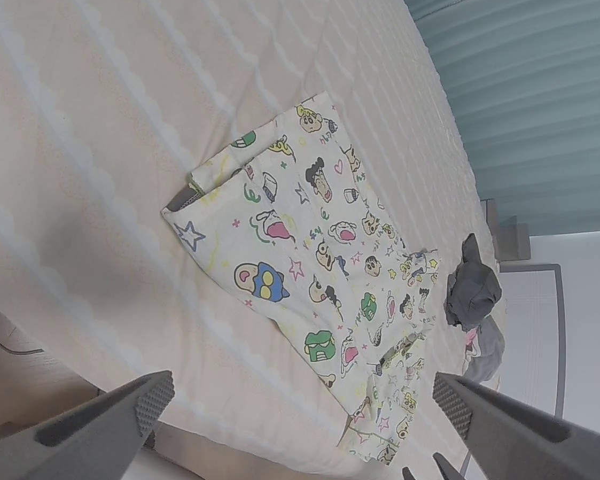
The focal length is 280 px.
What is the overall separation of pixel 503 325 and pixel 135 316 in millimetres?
1681

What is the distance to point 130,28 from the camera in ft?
0.665

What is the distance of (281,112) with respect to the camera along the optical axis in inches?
13.34

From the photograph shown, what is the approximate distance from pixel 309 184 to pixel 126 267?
0.778 ft

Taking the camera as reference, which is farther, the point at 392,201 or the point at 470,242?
the point at 470,242

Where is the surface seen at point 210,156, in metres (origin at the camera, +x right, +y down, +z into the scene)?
(-0.089, -0.083, 0.263)

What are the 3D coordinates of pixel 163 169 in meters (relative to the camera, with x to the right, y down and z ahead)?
(-0.121, -0.062, 0.228)

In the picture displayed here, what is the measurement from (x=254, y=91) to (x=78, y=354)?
331 mm

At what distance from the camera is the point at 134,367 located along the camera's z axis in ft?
0.677

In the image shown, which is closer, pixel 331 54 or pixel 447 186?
pixel 331 54

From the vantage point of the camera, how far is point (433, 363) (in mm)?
673

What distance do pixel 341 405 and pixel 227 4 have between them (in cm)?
58.5

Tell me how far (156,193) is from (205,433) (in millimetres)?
264

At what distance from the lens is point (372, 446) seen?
38.0 centimetres

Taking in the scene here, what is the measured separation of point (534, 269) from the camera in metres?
1.519

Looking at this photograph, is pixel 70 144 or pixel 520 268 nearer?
pixel 70 144

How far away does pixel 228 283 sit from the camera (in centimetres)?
24.9

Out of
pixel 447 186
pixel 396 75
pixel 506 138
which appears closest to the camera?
pixel 396 75

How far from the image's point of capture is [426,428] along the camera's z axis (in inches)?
25.04

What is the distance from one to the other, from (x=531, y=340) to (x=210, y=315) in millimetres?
1802

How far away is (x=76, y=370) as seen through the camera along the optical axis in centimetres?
19.1

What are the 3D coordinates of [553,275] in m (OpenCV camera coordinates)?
(1.630, 0.223, 1.388)

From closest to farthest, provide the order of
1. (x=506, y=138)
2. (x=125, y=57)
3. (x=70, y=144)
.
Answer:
(x=70, y=144)
(x=125, y=57)
(x=506, y=138)
